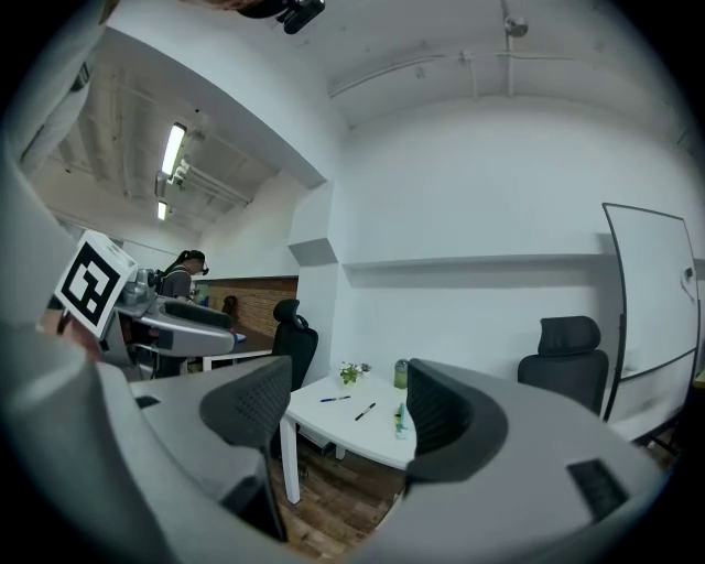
<question>how far away is point 468,347 from point 256,223
I need it in cm. Format: JSON</question>
<answer>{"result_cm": 271.3}</answer>
<question>Which is the more distant of point 378,360 and point 256,223? Format: JSON</question>
<answer>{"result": "point 256,223"}</answer>
<question>In this picture, how far from the camera is point 418,160? I need it in cm. Format: JSON</question>
<answer>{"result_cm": 103.0}</answer>
<question>point 468,347 vs point 425,182, which is further away
Format: JSON</question>
<answer>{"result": "point 425,182"}</answer>
<question>What is the distance between the camera and point 314,141? I need it in cm. Format: JSON</question>
<answer>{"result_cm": 107.6}</answer>
<question>Measure how far point 314,141 and point 418,160 are from each other. I need it in cm. Format: JSON</question>
<answer>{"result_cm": 80.7}</answer>
<question>Point 418,170 is how far from the camera? I need it in cm. Format: JSON</question>
<answer>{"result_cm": 101.6}</answer>
<question>I'm wondering how far point 418,170 is from point 378,360. I need it in cm. Format: JSON</question>
<answer>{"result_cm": 135.9}</answer>
